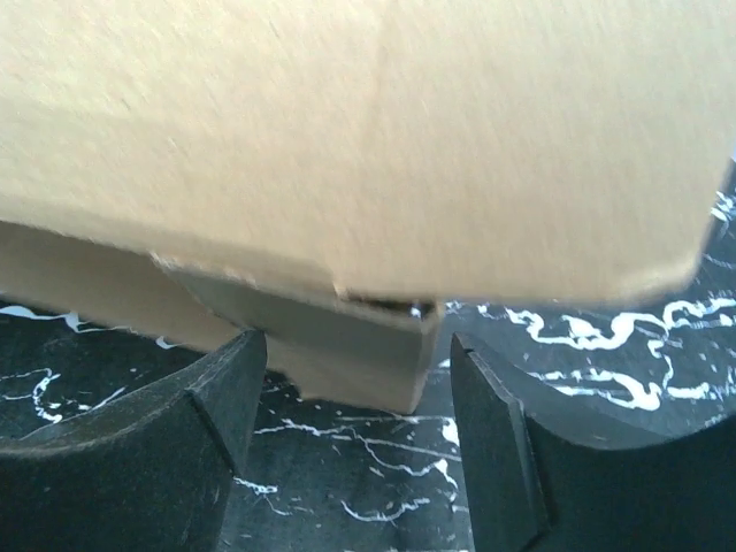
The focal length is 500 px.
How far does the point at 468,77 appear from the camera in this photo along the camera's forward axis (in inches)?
3.35

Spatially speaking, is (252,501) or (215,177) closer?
(215,177)

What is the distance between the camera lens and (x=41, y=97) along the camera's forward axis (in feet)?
0.346

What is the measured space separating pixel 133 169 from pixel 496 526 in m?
0.100

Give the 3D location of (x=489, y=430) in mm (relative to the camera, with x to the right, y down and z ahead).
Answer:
(24, 30, 96)

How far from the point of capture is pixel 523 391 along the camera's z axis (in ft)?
0.304

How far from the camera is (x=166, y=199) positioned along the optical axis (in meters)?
0.103

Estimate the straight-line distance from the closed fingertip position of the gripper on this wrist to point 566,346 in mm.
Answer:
186

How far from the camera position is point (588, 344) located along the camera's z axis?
0.952ft

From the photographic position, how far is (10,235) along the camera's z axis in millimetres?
318

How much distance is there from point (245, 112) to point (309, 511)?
18.7 centimetres

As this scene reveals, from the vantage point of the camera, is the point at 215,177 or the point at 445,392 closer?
the point at 215,177

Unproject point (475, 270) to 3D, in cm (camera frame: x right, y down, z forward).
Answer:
(2.0, -0.1, 9.2)

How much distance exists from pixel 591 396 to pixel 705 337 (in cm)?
9.4

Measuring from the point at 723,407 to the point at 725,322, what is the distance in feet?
0.215

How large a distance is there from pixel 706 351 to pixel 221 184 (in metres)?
0.307

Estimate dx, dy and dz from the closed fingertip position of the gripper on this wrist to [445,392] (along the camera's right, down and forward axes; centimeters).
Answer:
(4.6, 4.3, 11.6)

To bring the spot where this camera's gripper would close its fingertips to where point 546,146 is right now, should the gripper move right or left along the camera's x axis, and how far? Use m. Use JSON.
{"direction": "right", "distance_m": 0.035}

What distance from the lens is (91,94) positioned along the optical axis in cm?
10.3

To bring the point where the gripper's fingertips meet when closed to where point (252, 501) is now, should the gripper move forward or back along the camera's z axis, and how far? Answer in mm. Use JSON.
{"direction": "forward", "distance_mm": 76}

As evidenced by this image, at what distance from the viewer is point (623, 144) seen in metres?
0.082

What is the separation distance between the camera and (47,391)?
0.256m

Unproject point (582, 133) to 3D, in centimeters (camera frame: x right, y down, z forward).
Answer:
(3.6, -2.4, 8.3)

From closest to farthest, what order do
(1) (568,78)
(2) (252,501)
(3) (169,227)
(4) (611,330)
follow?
1. (1) (568,78)
2. (3) (169,227)
3. (2) (252,501)
4. (4) (611,330)

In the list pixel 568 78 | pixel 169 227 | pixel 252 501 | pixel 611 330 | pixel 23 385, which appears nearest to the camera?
pixel 568 78

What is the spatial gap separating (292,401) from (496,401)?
185mm

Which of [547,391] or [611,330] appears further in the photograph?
[611,330]
